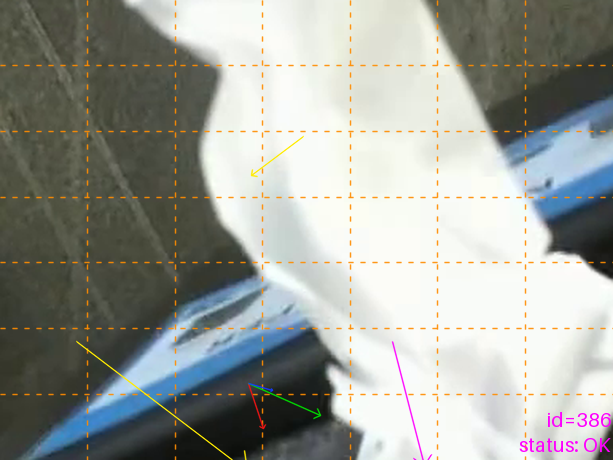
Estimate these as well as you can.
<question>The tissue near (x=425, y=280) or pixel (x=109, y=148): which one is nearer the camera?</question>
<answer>The tissue near (x=425, y=280)</answer>
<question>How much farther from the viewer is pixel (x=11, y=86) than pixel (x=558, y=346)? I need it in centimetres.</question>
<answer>95.7cm</answer>
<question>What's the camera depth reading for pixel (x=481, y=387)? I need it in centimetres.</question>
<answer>13.0cm</answer>
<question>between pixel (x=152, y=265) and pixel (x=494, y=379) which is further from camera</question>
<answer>Pixel (x=152, y=265)</answer>
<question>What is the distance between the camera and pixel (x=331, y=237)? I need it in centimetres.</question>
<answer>12.8cm</answer>
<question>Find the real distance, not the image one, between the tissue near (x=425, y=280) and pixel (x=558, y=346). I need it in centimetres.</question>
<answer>1.6cm</answer>
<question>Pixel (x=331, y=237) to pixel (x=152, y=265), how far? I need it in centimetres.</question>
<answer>98.9cm</answer>
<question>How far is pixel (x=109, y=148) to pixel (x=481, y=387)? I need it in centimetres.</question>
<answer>98.2cm</answer>
